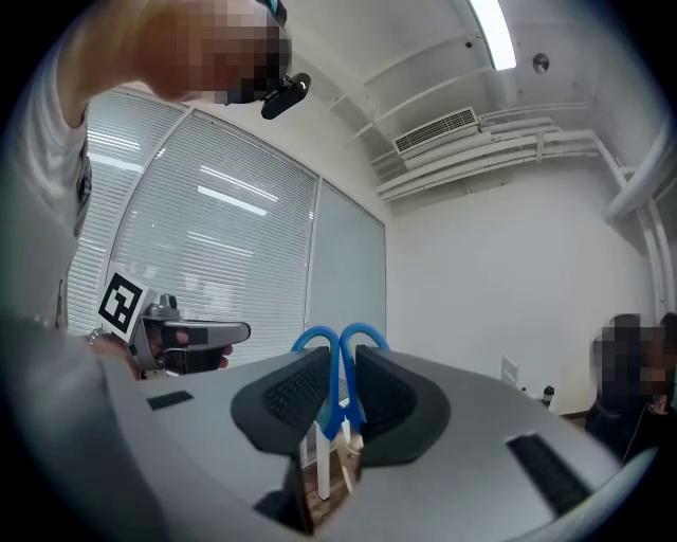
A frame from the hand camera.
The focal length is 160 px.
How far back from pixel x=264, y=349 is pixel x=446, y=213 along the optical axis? Approximately 845 millimetres.
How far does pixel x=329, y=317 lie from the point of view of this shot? It's roughly 1145 millimetres from the lens.
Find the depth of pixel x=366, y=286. I'd say 1535 millimetres.
